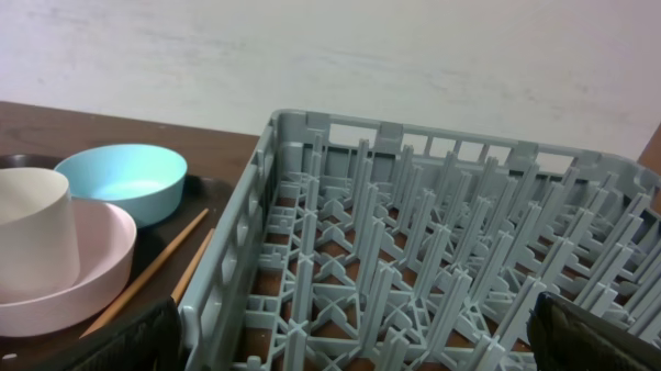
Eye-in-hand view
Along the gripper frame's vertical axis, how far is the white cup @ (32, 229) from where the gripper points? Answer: 1.6 inches down
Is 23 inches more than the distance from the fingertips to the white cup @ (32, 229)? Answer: yep
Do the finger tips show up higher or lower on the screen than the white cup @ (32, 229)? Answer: lower
